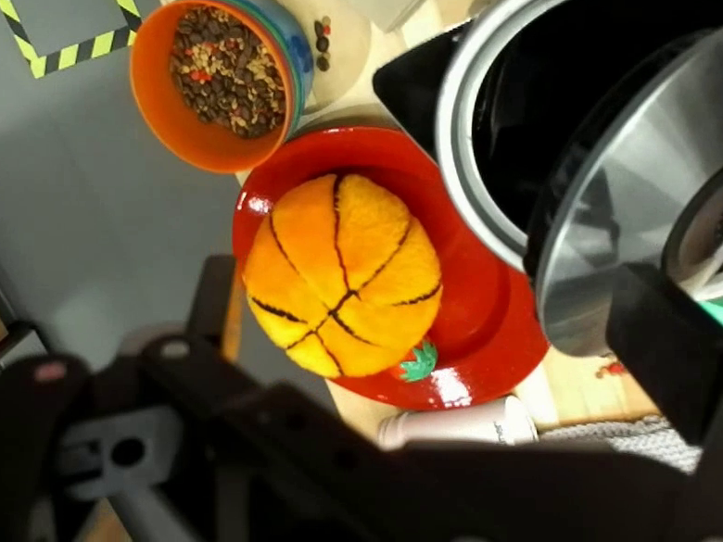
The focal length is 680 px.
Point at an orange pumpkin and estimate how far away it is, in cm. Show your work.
Position in the image: (340, 267)
Edge pixels: (272, 212), (417, 343)
Size in pixels = sqrt((417 - 272)^2 + (343 - 212)^2) = 195 px
Actual size ≈ 13.5 cm
Depth = focal length * actual size / size in pixels = 680 * 13.5 / 195 = 47.1 cm
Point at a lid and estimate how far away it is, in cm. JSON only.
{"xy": [674, 165], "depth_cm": 15.7}
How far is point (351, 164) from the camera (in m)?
0.493
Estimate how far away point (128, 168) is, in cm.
203.1
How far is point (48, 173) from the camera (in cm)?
218.7
